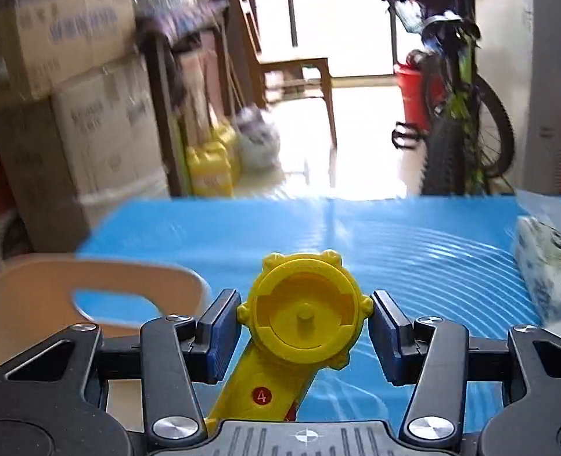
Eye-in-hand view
[request] depth of the spot at (390,230)
I need it in m. Digits only.
[reply] 0.507
[request] Depth reading at the spot at (454,24) (m)? Digits only.
[reply] 0.722
[request] Find out if the spot at (179,119) is farther than 2 m from the camera
Yes or no?
[reply] No.
[request] depth from camera for the spot at (539,217)
I need it in m. Digits only.
[reply] 0.357
[request] Next: depth of the spot at (77,268) minus depth of the spot at (18,392). I need it in m. Digits only.
[reply] 0.244
[request] Distance of the spot at (249,131) from the lens (m)? Digits only.
[reply] 1.788
[request] I need the actual distance from the spot at (249,131) to the spot at (390,230), not the on-screen one. I need it in m. Digits only.
[reply] 1.368
